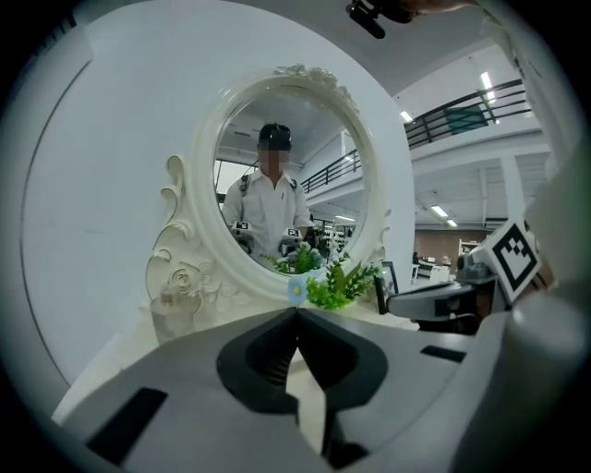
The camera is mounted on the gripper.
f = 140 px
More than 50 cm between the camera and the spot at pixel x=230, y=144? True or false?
False.
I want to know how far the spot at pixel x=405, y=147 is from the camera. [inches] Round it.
24 in.
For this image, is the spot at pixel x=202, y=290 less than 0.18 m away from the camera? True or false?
False.
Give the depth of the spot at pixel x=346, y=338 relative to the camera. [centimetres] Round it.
6 cm.
